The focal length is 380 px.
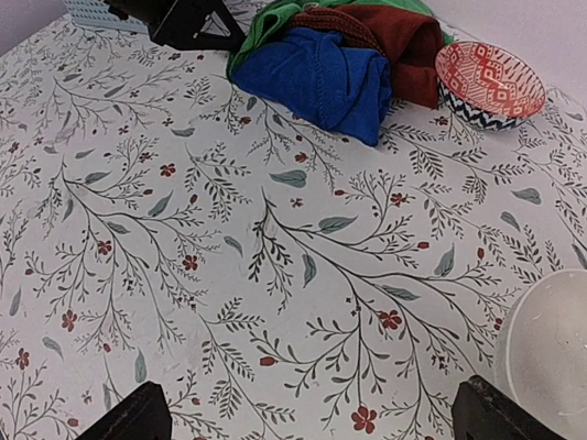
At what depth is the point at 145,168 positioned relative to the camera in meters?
0.352

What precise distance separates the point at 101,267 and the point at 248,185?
0.152 meters

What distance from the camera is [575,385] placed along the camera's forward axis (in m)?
0.201

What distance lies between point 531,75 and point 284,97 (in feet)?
0.851

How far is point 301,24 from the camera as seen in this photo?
13.56 inches

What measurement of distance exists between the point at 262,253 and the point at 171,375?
0.392 feet

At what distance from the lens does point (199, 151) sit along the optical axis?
357 mm

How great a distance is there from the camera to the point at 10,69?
50.7 centimetres

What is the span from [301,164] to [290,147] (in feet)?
0.074

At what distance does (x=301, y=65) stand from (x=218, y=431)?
310 millimetres

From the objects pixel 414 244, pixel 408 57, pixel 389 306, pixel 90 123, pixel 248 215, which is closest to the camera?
pixel 389 306

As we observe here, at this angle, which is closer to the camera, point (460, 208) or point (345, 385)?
point (345, 385)

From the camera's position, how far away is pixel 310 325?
266 millimetres

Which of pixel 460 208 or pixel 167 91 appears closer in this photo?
pixel 460 208

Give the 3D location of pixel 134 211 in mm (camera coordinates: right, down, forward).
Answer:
(-147, -7, 327)

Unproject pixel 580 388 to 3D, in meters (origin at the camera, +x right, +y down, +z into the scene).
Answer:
(0.205, 0.123, 0.195)

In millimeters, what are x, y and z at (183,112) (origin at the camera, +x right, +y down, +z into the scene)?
(-121, -117, 389)

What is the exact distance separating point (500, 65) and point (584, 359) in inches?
12.03

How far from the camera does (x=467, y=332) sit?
0.251 metres

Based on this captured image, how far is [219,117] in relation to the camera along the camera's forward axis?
37.9 centimetres

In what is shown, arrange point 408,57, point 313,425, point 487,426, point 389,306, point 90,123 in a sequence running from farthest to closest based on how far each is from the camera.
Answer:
point 90,123, point 408,57, point 389,306, point 313,425, point 487,426

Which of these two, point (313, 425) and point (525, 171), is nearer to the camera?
point (313, 425)

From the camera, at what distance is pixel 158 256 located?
0.302 m
